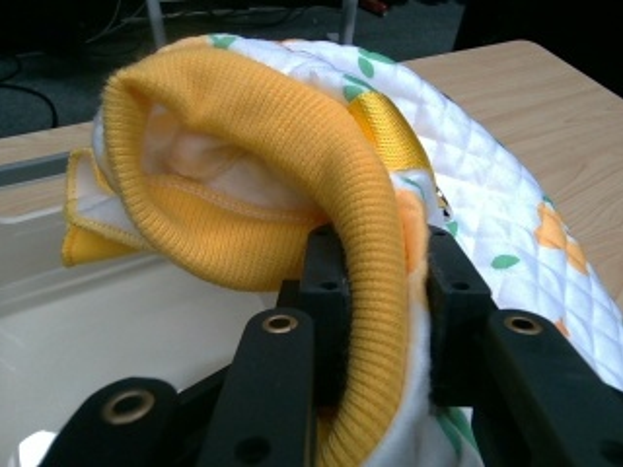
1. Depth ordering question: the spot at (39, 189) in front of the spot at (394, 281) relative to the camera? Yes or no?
no
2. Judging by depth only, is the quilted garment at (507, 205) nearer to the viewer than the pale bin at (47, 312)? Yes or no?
yes
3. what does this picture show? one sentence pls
A close-up of a black gripper pinching the yellow ribbed edge of a quilted, patterned piece of fabric next to a pale bin.
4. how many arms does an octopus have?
An octopus has eight arms.
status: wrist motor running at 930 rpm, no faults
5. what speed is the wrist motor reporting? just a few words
930 rpm
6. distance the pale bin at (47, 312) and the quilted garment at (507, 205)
~27.1 cm
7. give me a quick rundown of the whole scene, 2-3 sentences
A black gripper is holding a white quilted fabric item with yellow ribbed trim and an orange and green print. A pale plastic bin is on the left, and a light wood-look tabletop is behind and to the right. Dark floor and some cables show in the background.
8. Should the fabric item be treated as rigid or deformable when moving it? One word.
Deformable
